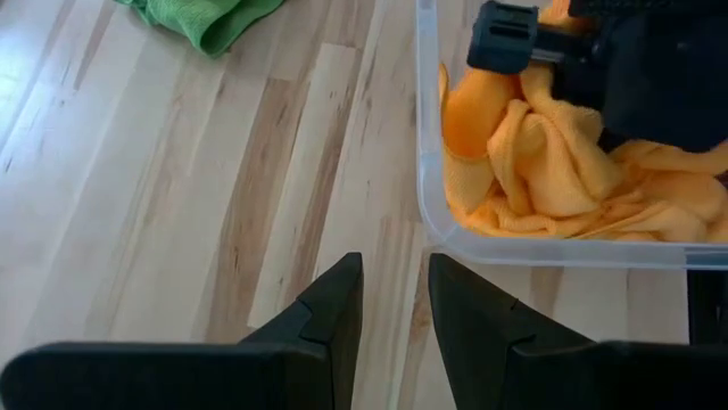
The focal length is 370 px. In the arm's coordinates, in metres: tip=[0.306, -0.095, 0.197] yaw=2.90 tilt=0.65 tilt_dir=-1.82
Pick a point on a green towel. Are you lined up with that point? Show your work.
Green towel: at (211, 21)
Going straight down, the gripper lands at: (380, 305)
Offset right in the picture ~ -0.153 m
Offset up in the picture ~ 0.252 m
Picture right, in the arm's axes = (cos(yaw), sin(yaw)) = (cos(2.90), sin(2.90)) = (-0.971, 0.239)
Picture up, in the arm's axes = (-sin(yaw), cos(yaw)) = (-0.239, -0.971)
Move = offset right * picture right + offset up * picture up = -0.153 * (-0.971, 0.239) + 0.252 * (-0.239, -0.971) = (0.088, -0.281) m
Target = tip + move = (0.306, -0.095) + (0.088, -0.281) = (0.394, -0.376) m
Distance to move = sqrt(0.088**2 + (-0.281)**2) = 0.294 m
Lined up (within 0.02 m)? 0.294 >= 0.02, so no
